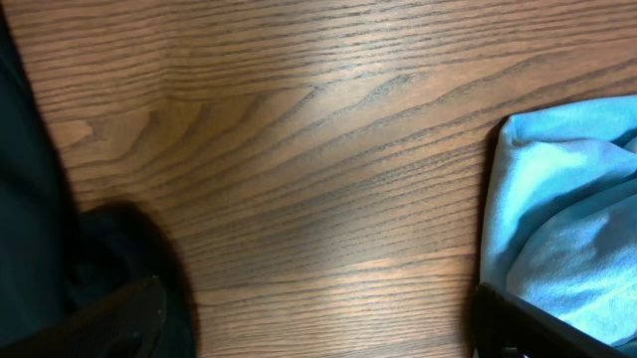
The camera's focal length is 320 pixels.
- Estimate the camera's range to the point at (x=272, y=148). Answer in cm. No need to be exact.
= 19
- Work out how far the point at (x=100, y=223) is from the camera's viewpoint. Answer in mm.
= 190
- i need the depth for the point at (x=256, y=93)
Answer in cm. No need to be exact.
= 18
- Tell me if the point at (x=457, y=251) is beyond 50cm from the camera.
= nope
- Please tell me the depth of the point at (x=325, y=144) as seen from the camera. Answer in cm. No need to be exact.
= 20
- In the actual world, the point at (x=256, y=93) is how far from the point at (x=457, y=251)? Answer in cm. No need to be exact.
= 17
